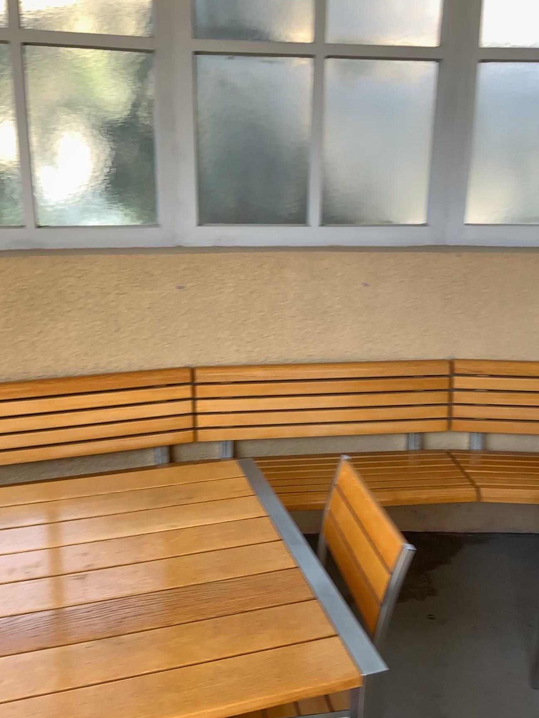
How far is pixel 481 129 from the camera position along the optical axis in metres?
2.73

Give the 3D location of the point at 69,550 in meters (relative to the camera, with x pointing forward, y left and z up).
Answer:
(1.53, 0.45, -0.43)

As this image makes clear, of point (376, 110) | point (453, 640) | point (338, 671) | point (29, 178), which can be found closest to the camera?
point (338, 671)

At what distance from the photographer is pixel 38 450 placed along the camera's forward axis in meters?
2.52

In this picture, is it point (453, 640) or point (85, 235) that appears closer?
point (453, 640)

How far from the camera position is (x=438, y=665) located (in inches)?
87.5

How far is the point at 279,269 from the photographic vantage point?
2662 millimetres

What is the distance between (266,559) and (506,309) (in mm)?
1737

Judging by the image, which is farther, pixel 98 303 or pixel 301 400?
pixel 301 400

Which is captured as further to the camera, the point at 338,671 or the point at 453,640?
the point at 453,640

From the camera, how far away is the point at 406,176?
277 centimetres

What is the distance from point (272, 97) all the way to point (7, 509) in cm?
183

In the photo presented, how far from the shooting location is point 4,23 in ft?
7.55

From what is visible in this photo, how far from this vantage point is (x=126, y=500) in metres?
1.76

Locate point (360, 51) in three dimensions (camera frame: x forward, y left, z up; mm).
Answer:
(2598, -359, 1220)

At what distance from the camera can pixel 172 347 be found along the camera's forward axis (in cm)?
267

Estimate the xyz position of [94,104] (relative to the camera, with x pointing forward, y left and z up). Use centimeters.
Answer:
(250, 66, 97)

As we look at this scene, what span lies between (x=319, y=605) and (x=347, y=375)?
146 centimetres

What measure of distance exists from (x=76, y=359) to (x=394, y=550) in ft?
5.01

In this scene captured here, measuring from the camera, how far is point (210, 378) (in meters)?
2.65

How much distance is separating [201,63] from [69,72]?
0.50 meters

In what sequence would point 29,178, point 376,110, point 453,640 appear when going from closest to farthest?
point 453,640 → point 29,178 → point 376,110

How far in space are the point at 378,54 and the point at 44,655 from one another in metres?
2.39
